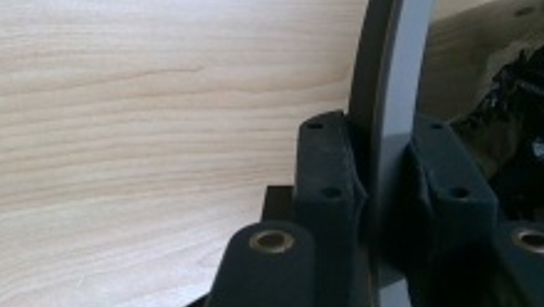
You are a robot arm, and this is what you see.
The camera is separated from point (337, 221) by 3.1 inches.
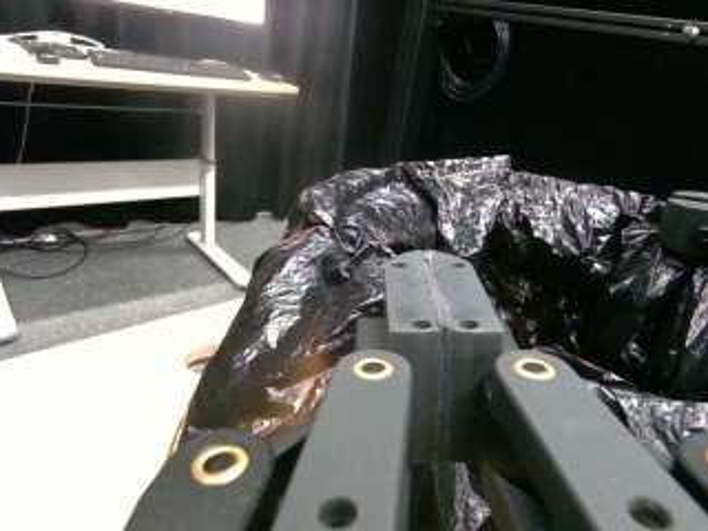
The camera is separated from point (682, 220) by 8.7 inches.
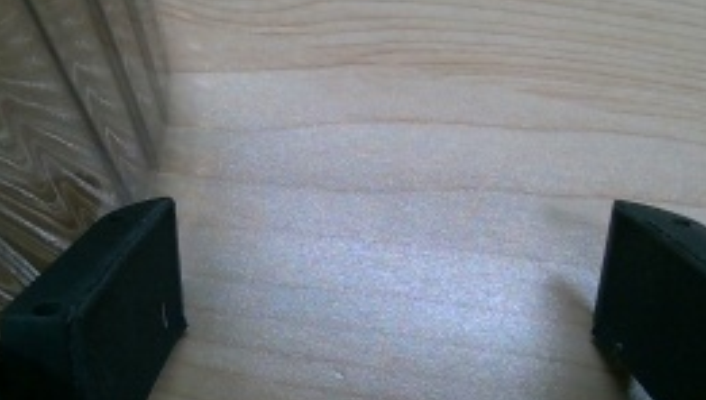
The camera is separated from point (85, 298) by 2.4 inches.
